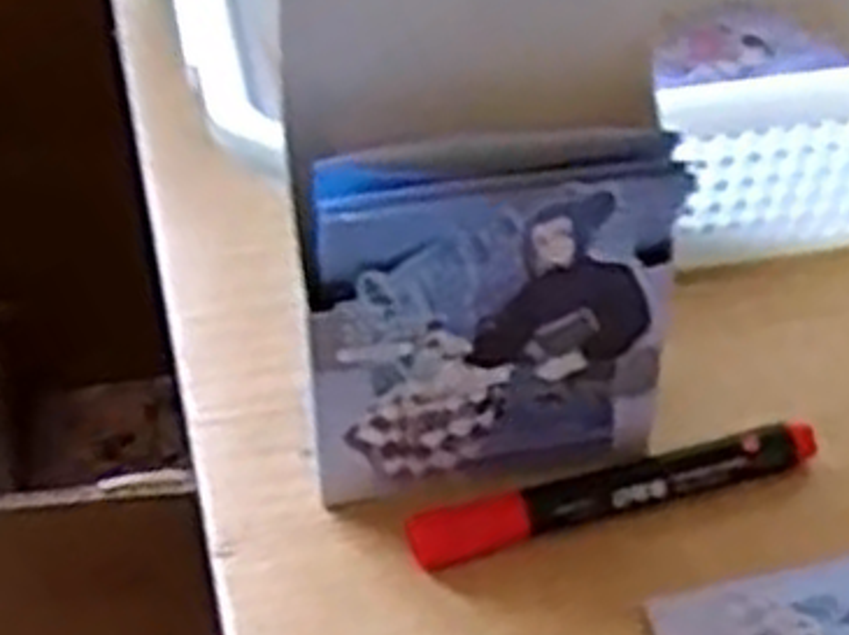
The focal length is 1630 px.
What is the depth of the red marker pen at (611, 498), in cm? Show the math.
Edge pixels: (409, 546), (815, 430)
Real span across the line of sight ≈ 14.4 cm
Span in the image = √((815 - 409)² + (546 - 430)²) = 422 px
Distance = focal length · real span / span in the image = 1630 · 14.4 / 422 = 55.6 cm
